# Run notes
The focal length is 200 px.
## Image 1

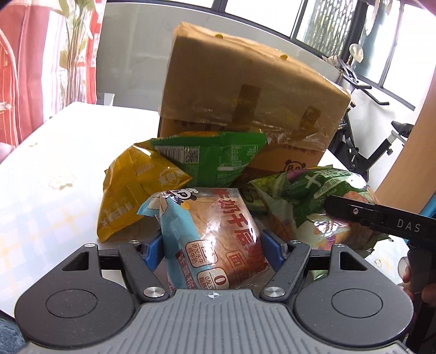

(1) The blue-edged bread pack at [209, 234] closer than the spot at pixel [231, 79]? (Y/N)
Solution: Y
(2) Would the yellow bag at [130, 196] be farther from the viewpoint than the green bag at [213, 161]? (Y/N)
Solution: N
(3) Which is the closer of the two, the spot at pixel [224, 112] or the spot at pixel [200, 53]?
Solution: The spot at pixel [200, 53]
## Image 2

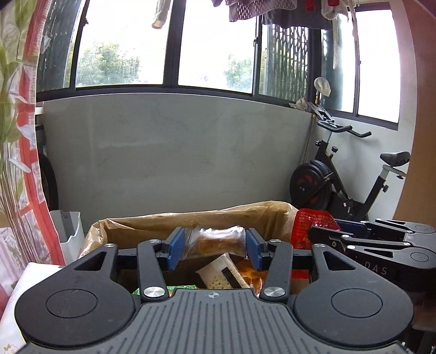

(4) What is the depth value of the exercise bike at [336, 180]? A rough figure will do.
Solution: Roughly 53 in
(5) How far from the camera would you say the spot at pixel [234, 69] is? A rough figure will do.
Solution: Roughly 59 in
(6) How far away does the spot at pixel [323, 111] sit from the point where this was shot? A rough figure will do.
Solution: Roughly 57 in
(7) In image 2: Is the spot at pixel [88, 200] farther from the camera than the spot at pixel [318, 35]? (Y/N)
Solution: N
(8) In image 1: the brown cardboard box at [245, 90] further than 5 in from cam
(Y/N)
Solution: Y
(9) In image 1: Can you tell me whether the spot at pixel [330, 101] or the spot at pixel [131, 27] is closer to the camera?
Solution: The spot at pixel [330, 101]
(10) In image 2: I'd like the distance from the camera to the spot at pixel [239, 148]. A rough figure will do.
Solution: Roughly 63 in
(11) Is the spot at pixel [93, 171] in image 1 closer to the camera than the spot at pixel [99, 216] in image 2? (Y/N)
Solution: Y
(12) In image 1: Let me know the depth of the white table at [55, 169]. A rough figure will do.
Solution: Roughly 10 in
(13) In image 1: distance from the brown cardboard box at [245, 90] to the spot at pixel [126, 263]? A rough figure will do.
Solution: Roughly 10 in
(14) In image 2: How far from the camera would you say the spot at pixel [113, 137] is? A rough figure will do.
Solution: Roughly 47 in
